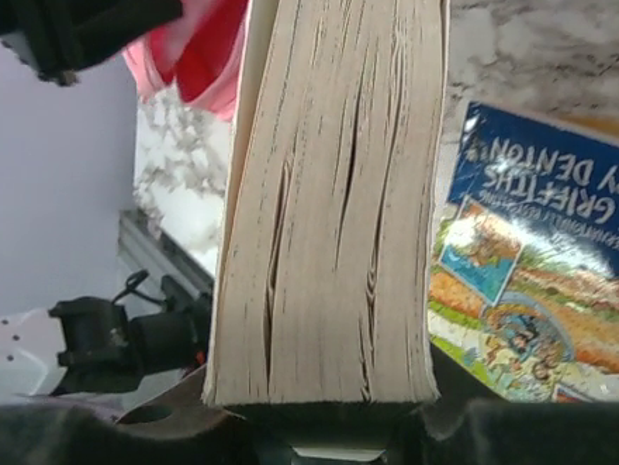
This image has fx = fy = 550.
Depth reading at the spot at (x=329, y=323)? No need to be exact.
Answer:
75 mm.
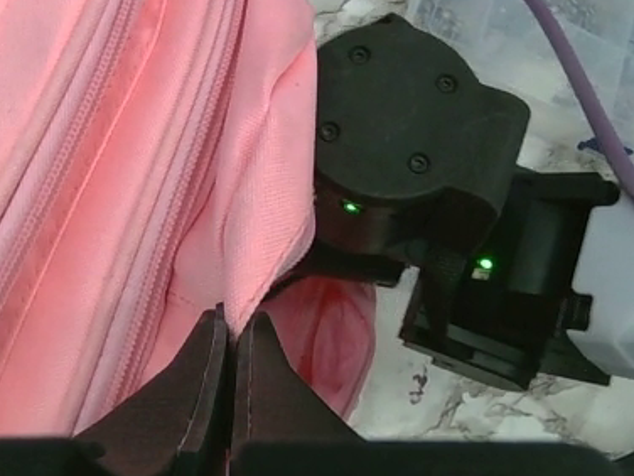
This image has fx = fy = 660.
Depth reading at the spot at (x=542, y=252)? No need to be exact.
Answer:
244 mm.
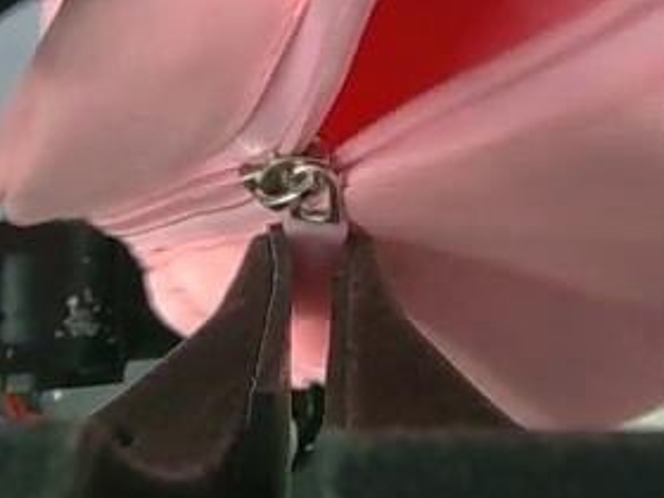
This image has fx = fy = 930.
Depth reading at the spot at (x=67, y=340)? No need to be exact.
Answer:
418 mm.
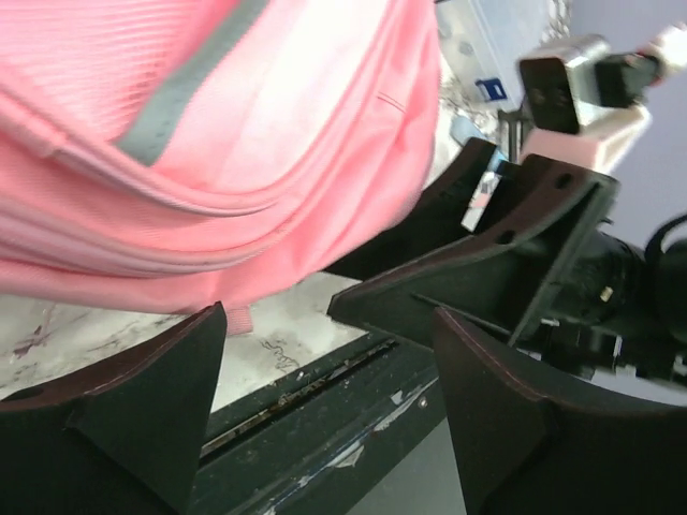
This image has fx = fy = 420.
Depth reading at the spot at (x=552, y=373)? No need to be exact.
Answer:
86 mm.
